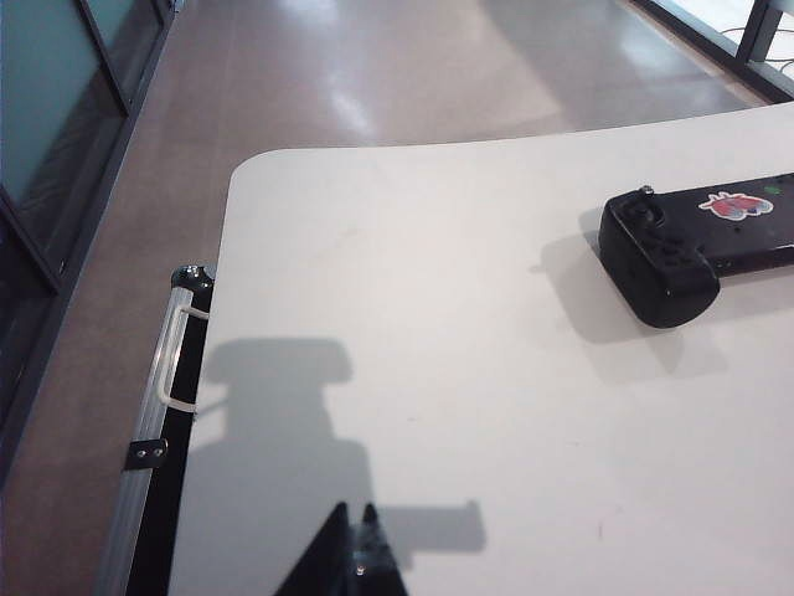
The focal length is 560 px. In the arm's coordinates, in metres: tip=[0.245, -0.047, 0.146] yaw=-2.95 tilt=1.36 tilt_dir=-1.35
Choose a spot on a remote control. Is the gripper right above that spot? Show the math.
Remote control: pixel (689, 246)
Spot straight below the gripper: below the picture
Gap right in the picture: about 0.175 m
Gap up in the picture: about 0.258 m
Picture right, in the arm's axes = (cos(yaw), sin(yaw)) = (cos(-2.95), sin(-2.95)) = (-0.982, -0.190)
Picture up, in the arm's axes = (-sin(yaw), cos(yaw)) = (0.190, -0.982)
Move = gap right * picture right + gap up * picture up = 0.175 * (-0.982, -0.190) + 0.258 * (0.190, -0.982) = (-0.123, -0.287) m
Goal = tip + move = (0.245, -0.047) + (-0.123, -0.287) = (0.122, -0.334) m
Distance to move = sqrt((-0.123)^2 + (-0.287)^2) = 0.312 m
Lined up (within 0.02 m)? 0.312 >= 0.02, so no
